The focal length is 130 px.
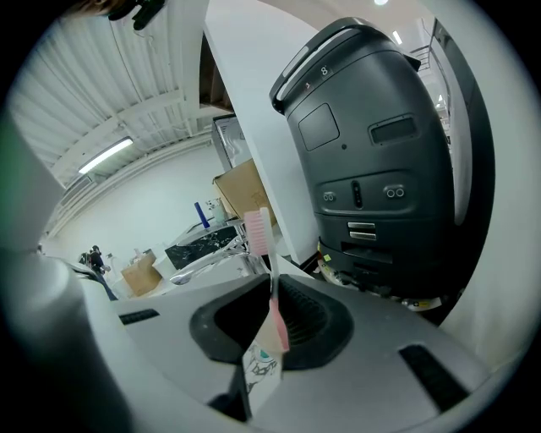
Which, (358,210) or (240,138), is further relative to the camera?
(240,138)

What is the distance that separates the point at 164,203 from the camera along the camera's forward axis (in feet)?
8.312

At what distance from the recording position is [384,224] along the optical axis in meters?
0.322

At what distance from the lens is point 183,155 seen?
2671 millimetres

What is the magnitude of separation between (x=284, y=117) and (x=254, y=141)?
278 mm

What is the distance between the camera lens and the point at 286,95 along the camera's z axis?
40.7cm

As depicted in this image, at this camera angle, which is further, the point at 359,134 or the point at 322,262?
the point at 322,262

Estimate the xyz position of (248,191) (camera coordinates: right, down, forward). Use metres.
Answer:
(-0.160, -0.128, 0.778)

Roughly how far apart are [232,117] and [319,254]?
1828 mm

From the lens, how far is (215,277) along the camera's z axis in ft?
1.133

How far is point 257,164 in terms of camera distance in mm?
705

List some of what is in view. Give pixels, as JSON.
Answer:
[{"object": "pink toothbrush", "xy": [278, 325]}]

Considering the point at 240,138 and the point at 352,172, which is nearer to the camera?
the point at 352,172

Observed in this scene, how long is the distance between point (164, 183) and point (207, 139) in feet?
4.969

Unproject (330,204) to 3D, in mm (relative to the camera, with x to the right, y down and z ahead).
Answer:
(224, -31, 478)

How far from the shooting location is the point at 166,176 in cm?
251.5

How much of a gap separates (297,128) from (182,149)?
3218 mm

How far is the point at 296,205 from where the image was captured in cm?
74.9
